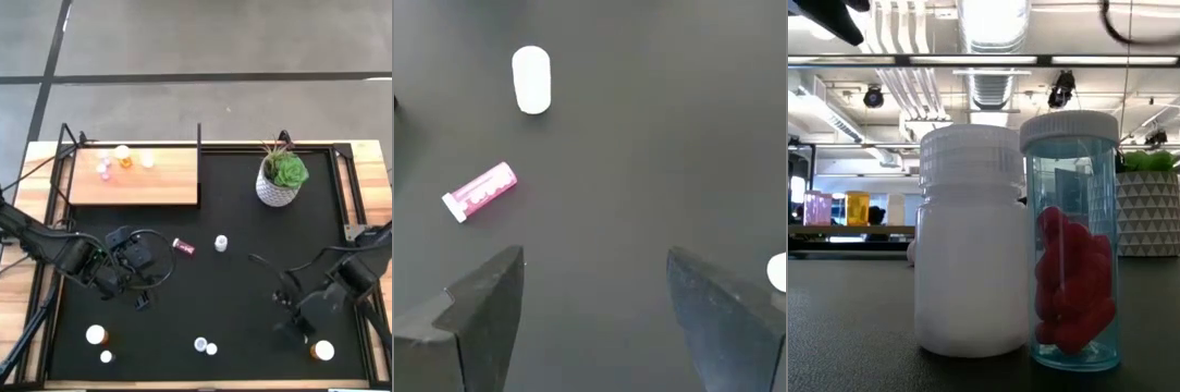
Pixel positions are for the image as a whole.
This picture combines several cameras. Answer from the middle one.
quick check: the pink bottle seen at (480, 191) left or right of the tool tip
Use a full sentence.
The side of the gripper that the pink bottle seen at (480, 191) is on is the left.
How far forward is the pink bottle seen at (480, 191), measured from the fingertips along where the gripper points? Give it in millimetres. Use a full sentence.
The axial distance from the jaws to the pink bottle seen at (480, 191) is 193 mm.
